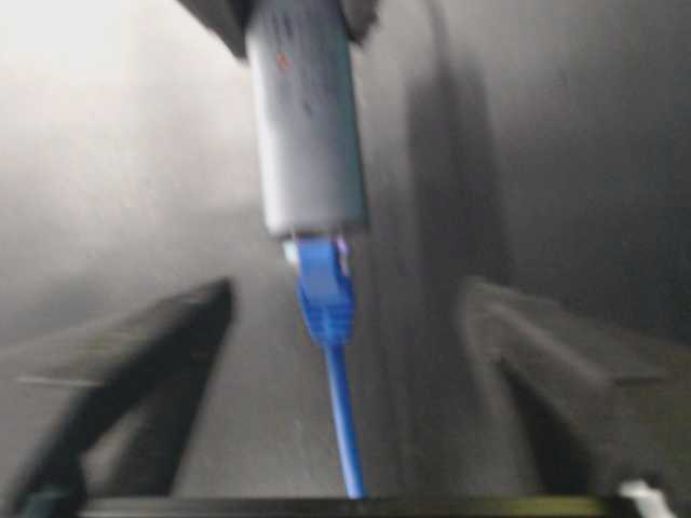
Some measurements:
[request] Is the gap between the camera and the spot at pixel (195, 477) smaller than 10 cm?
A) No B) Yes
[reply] A
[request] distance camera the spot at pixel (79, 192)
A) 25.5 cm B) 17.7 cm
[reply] A
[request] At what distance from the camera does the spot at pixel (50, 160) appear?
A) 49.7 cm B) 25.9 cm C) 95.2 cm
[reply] B
